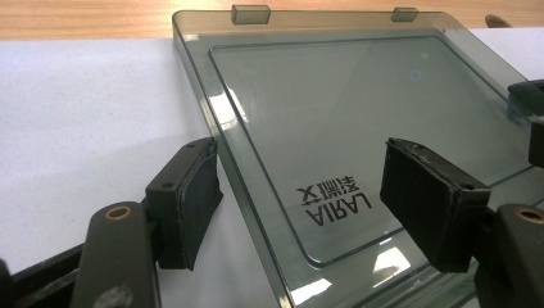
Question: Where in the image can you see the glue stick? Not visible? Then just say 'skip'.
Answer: skip

Question: Where in the image can you see the lid? Not visible? Then just say 'skip'.
Answer: <334, 108>

Question: Determine whether the spot at pixel <525, 154> is located at a distance greater than 8.3 centimetres from the camera.
Answer: yes

Question: How far does the camera sit from the spot at pixel <314, 134>? [centimeters] Say it as you would aloud.
Answer: thirteen centimetres

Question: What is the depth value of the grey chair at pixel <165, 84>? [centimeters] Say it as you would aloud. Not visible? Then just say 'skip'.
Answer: skip

